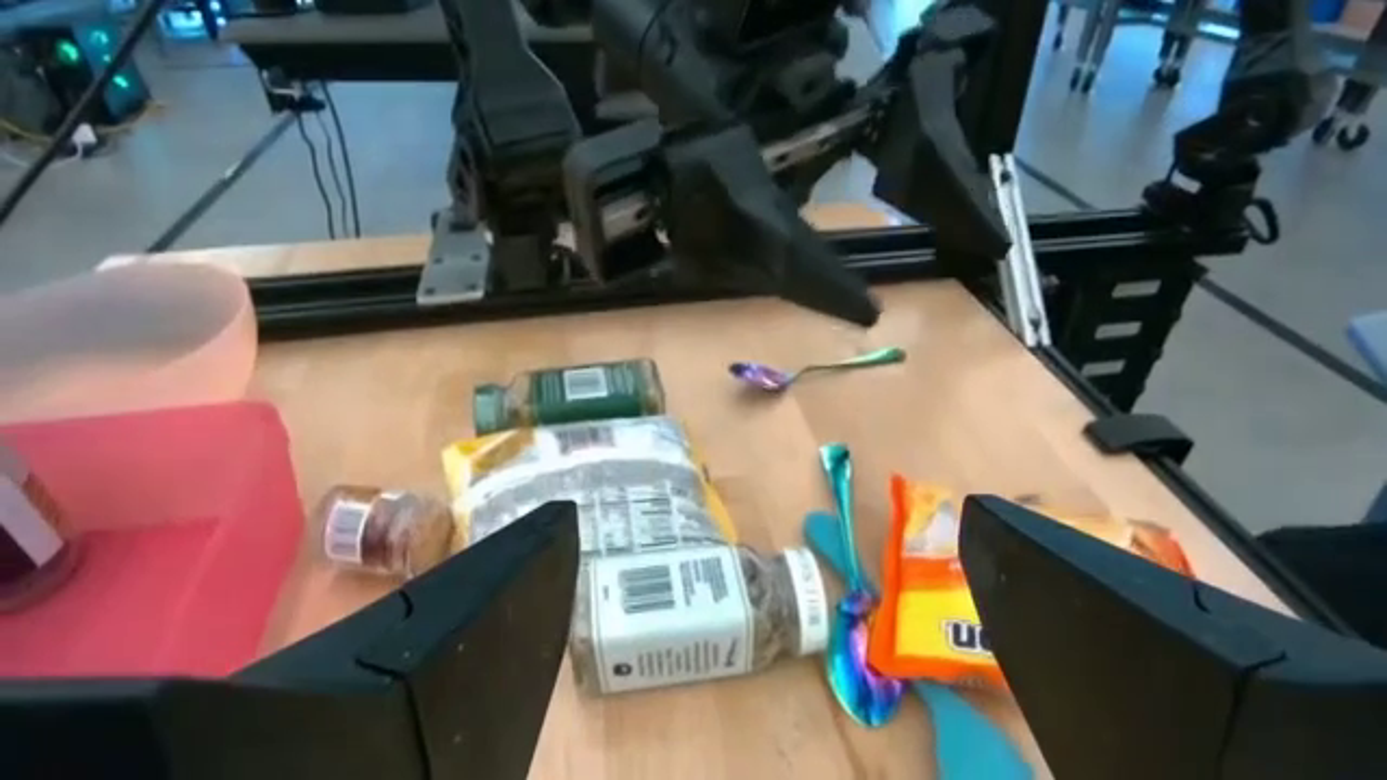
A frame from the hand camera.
Which way, left or right, should the small jar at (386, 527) be dragged across the image to reach the packet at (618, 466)?
Answer:
right
Would a 93 millimetres gap between the fingers be wide enough for the small jar?
Answer:
yes
